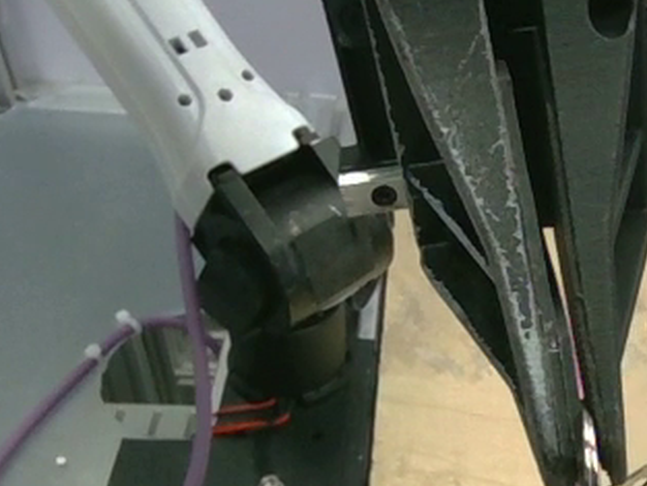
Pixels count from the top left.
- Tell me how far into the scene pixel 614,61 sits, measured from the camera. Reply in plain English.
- The camera is 0.150 meters from pixel 614,61.
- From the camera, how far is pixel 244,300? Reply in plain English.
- It's about 0.437 meters away.
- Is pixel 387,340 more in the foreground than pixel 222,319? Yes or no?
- No
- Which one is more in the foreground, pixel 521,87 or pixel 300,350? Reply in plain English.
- Pixel 521,87 is in front.
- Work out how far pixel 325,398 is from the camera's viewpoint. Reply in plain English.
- Estimated at 0.510 meters.
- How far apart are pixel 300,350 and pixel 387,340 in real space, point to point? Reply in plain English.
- Approximately 0.091 meters.
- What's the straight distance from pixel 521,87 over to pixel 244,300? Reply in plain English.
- They're about 0.293 meters apart.
